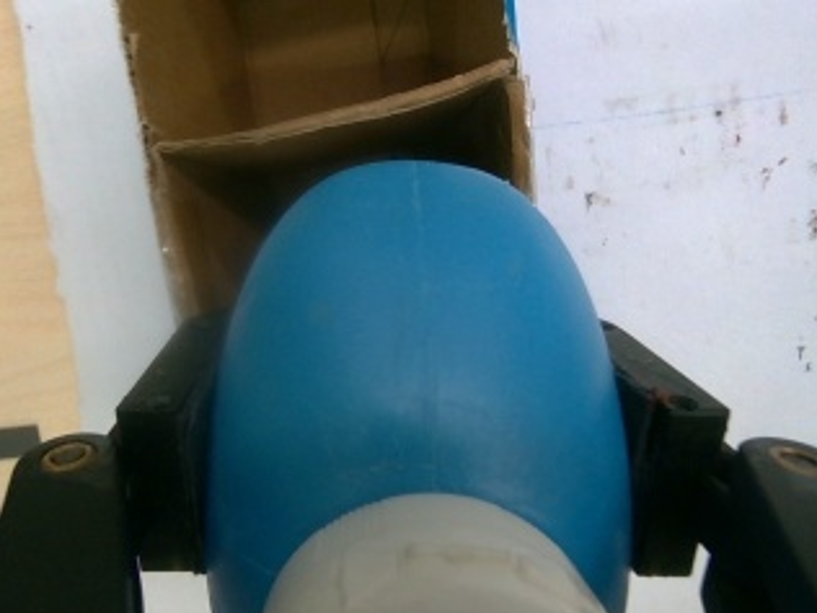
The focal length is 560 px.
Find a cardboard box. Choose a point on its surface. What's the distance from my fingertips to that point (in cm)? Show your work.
Where the fingertips would meet: at (386, 348), depth ≈ 11.4 cm
Cardboard box: at (296, 89), depth ≈ 30.0 cm
Forward = object depth − fingertip depth = 30.0 − 11.4 = 18.6 cm
Right of the fingertips ≈ -3.3 cm
Down from the fingertips ≈ -12.6 cm
Straight-line distance = √(forward² + right² + down²) = √(18.6² + (-3.3)² + (-12.6)²) = 22.7 cm
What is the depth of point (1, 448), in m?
0.376
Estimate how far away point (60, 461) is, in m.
0.068
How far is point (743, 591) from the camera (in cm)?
6.5
